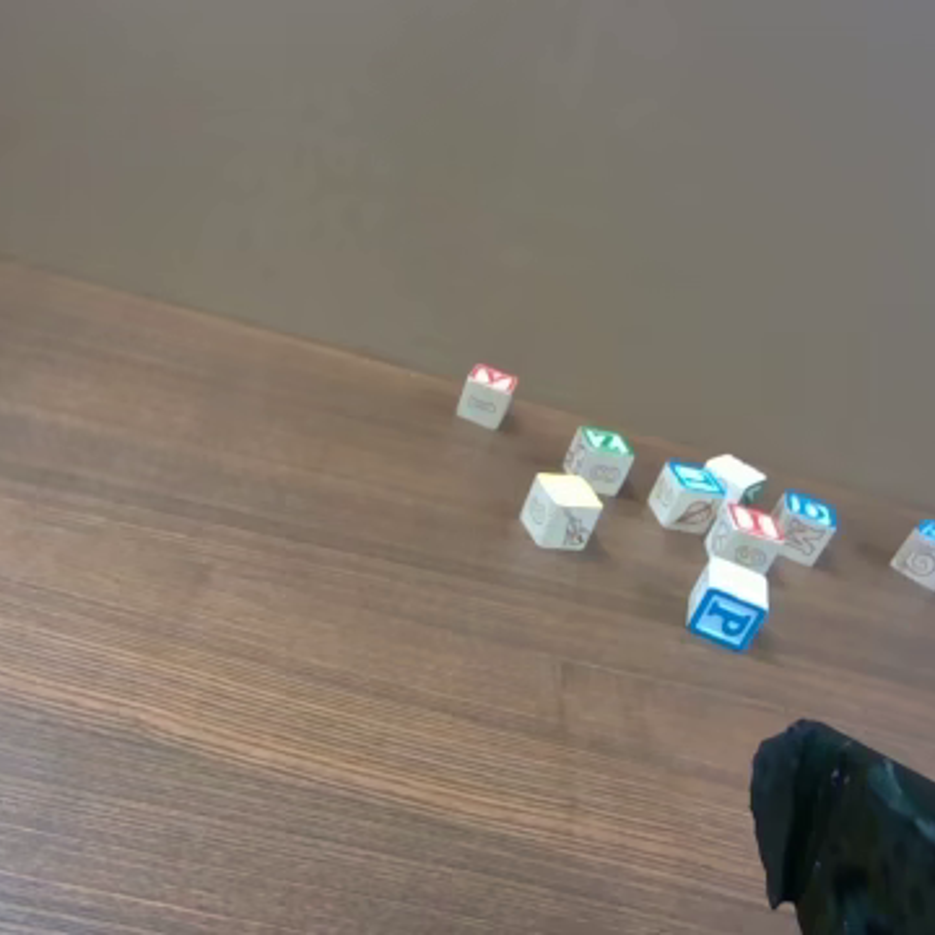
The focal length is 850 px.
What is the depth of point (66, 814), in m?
0.263
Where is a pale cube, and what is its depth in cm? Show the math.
Position in the image: (562, 505)
Opposite edges: (547, 547), (575, 475)
Apparent size = √((575 − 547)² + (547 − 475)²) = 77 px
Physical size ≈ 4.3 cm
Depth = focal length × physical size ÷ apparent size = 850 × 4.3 ÷ 77 = 47.5 cm
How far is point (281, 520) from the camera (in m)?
0.428
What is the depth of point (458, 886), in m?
0.274
